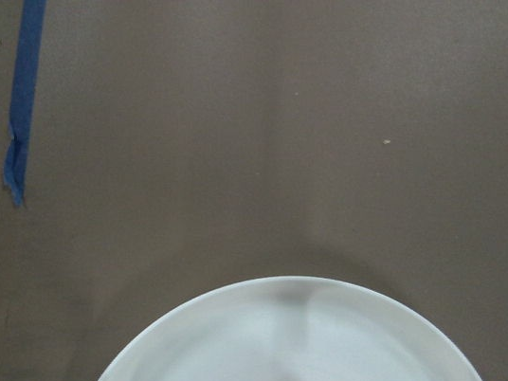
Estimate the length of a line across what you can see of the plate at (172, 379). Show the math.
Physical size ≈ 14.5 cm
Opposite edges: (109, 365), (471, 365)
Size in the image = 471 − 109 = 362 px
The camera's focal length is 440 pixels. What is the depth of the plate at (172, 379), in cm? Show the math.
Depth = focal length × physical size ÷ size in the image = 440 × 14.5 ÷ 362 = 17.6 cm
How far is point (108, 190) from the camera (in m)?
0.193
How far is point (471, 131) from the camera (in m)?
0.197
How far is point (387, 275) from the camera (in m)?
0.197
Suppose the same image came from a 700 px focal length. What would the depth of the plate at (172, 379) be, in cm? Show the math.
Depth = focal length × physical size ÷ size in the image = 700 × 14.5 ÷ 362 = 28.0 cm
